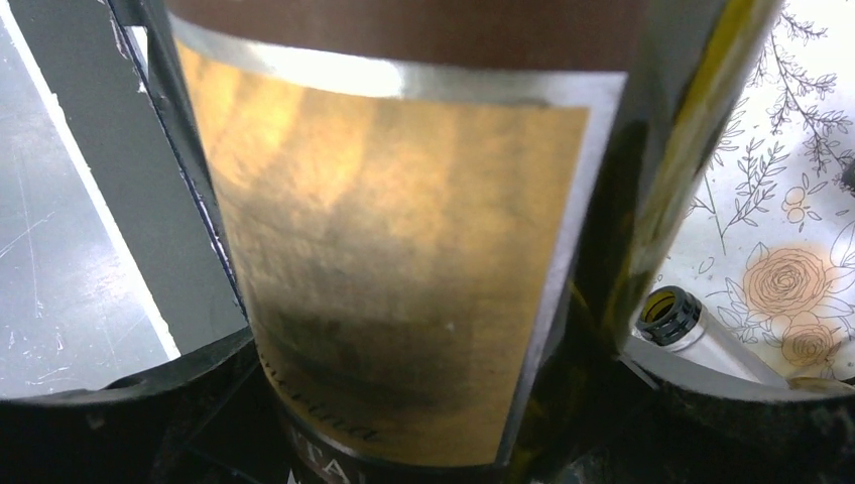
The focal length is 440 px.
(1) Quick check: fingertips to the black cap at pixel column 668, row 317, along the approach axis, how far? Reply in plain English.
Solution: Around 0.017 m to go.
(2) So is the black cap at pixel column 668, row 317 left of the fingers, or right of them? Reply in plain English.
Solution: My answer: right.
